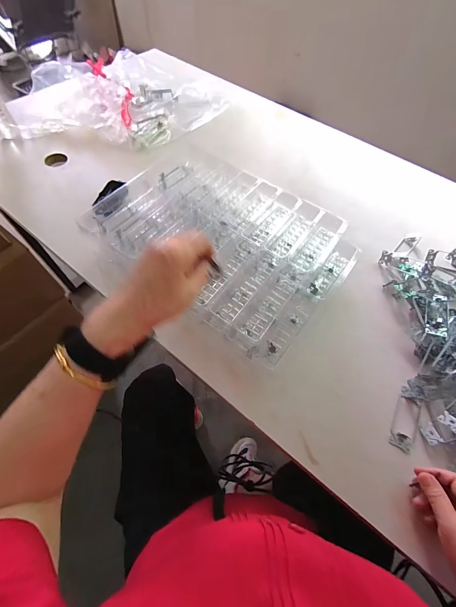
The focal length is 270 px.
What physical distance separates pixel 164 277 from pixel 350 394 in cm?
40.0

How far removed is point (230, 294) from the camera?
1.587 feet

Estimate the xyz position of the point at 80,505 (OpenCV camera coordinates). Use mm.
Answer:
(-380, 521, 691)

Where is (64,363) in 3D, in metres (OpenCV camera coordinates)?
(-0.153, 0.056, 0.252)

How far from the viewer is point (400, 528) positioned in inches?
14.99

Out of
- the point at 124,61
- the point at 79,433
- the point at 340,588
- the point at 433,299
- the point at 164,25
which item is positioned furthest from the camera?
the point at 164,25

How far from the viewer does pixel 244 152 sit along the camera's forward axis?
79.3cm

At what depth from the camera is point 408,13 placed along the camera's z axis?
1152mm

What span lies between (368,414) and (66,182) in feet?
2.831

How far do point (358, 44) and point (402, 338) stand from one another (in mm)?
1613

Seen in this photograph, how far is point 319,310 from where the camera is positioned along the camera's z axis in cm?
51.6

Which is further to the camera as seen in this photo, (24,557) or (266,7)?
(266,7)

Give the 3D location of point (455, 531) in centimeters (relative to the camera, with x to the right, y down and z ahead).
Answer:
(28.2, 28.3, 33.3)

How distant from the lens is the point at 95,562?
0.657m

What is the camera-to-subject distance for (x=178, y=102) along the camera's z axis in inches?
35.28

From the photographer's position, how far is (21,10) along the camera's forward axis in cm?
167.9

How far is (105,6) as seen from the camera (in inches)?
73.21

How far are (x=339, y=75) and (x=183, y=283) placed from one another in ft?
6.014

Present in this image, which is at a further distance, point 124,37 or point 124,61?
point 124,37

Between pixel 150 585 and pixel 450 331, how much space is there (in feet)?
1.906

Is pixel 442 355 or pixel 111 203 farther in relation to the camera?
pixel 111 203

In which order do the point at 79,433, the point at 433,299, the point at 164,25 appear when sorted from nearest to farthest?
the point at 79,433
the point at 433,299
the point at 164,25

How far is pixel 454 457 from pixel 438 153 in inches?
65.47
